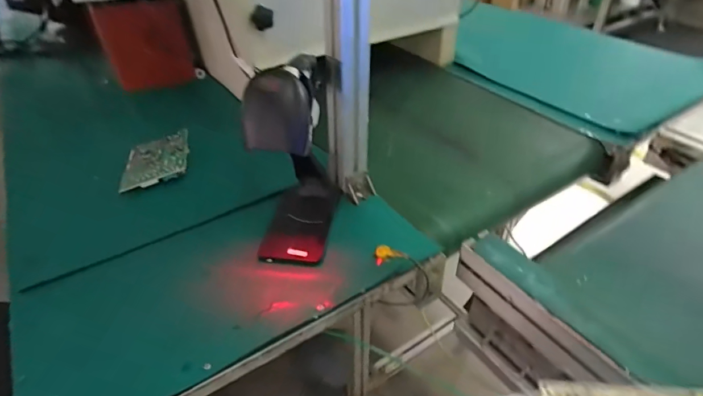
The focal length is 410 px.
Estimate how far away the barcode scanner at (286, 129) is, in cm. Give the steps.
Edge pixels: (297, 54), (297, 263)
Actual size ≈ 25.4 cm
Apparent size = 263 − 54 = 209 px
Depth = focal length × actual size ÷ apparent size = 410 × 25.4 ÷ 209 = 49.8 cm
